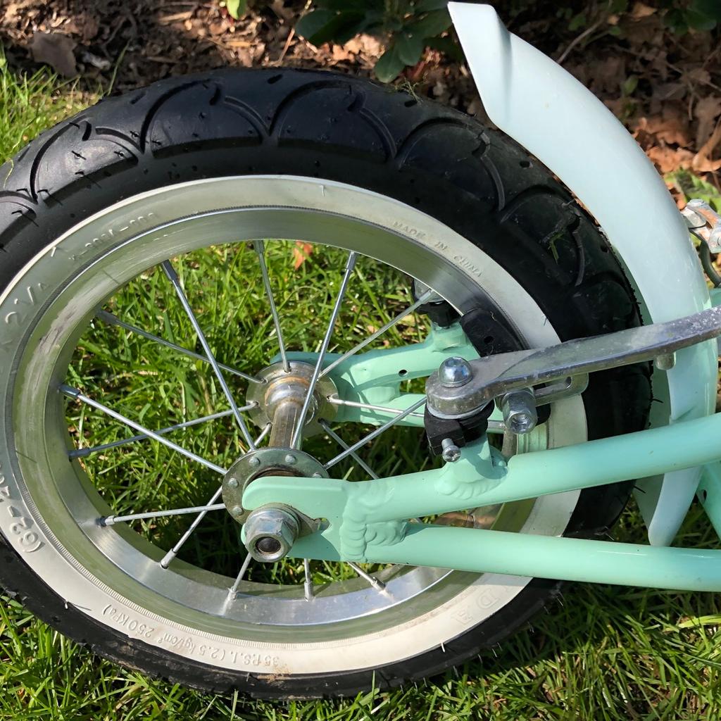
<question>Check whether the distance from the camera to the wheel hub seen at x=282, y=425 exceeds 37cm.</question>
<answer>yes</answer>
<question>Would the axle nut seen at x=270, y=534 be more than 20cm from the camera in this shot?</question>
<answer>yes</answer>
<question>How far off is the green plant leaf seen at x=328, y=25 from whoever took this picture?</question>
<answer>77.8cm</answer>
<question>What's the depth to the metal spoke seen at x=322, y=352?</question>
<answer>55.5cm</answer>
